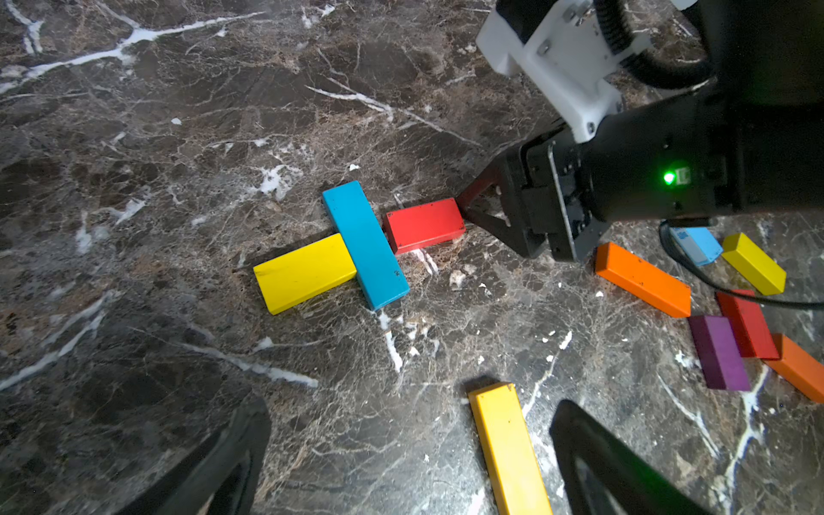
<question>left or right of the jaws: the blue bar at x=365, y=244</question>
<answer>left</answer>
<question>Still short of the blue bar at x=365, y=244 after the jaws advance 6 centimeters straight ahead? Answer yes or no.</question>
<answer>yes</answer>
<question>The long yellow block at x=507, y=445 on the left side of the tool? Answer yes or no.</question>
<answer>no</answer>
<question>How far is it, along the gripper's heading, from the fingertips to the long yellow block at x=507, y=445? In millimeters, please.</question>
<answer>50</answer>
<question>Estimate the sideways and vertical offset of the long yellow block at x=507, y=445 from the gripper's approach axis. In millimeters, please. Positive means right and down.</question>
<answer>(66, 101)</answer>
